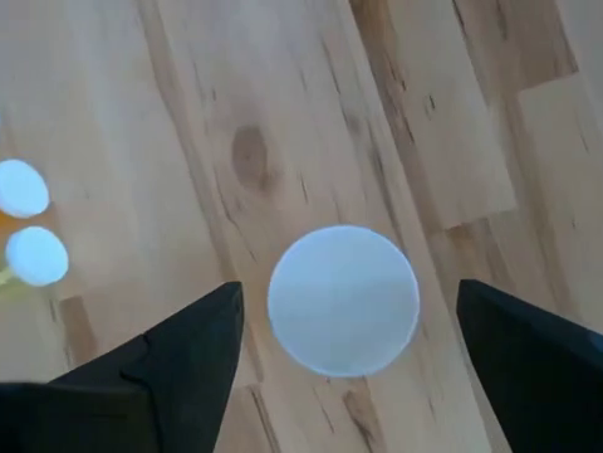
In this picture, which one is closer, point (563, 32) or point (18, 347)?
point (563, 32)

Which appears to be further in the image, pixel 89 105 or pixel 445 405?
pixel 89 105

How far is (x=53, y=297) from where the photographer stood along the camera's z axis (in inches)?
7.89

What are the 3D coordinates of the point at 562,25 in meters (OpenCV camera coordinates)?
(0.118, -0.091, 0.177)

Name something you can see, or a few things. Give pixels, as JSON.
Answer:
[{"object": "round white cap", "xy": [343, 300]}]

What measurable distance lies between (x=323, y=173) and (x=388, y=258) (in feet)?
0.27

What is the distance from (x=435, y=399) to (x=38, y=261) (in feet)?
0.62

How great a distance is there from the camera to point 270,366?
18.8 centimetres

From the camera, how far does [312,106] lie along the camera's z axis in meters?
0.19

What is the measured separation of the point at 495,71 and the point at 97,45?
0.623ft

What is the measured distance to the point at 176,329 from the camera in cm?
7.7

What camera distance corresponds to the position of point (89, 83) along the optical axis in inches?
7.96

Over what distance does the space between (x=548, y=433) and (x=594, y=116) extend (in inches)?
6.33

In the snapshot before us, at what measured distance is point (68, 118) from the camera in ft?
0.67

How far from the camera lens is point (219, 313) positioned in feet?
0.28

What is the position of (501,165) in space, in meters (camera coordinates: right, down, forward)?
(0.090, -0.027, 0.179)

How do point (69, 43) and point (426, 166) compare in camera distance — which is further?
point (69, 43)

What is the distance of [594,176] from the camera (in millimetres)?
174
